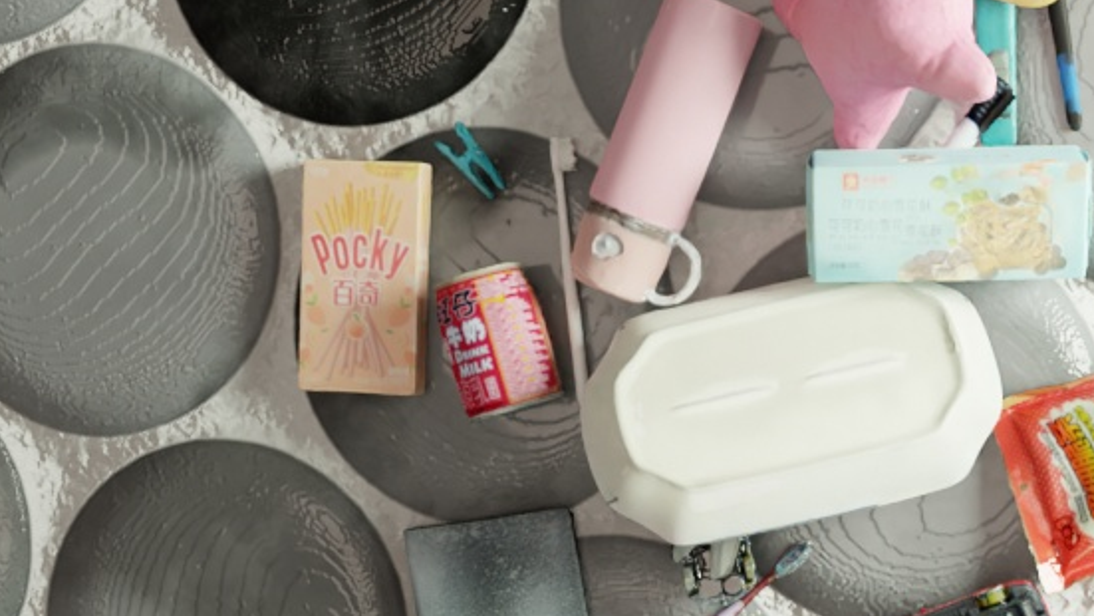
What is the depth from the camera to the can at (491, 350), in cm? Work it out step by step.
Edges: (478, 269), (518, 410)
Physical size across the view: about 9.7 cm
Apparent size = sqrt((518 - 478)^2 + (410 - 269)^2) = 147 px
Focal length: about 1820 px
Depth = focal length * physical size / apparent size = 1820 * 9.7 / 147 = 120.1 cm
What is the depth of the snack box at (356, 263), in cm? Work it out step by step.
Edges: (368, 161), (360, 395)
Physical size across the view: about 15.8 cm
Apparent size = sqrt((368 - 360)^2 + (395 - 161)^2) = 234 px
Depth = focal length * physical size / apparent size = 1820 * 15.8 / 234 = 122.9 cm
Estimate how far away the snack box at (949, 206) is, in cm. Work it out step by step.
Edges: (809, 218), (1093, 211)
Physical size across the view: about 17.6 cm
Apparent size = sqrt((1093 - 809)^2 + (218 - 211)^2) = 284 px
Depth = focal length * physical size / apparent size = 1820 * 17.6 / 284 = 112.8 cm
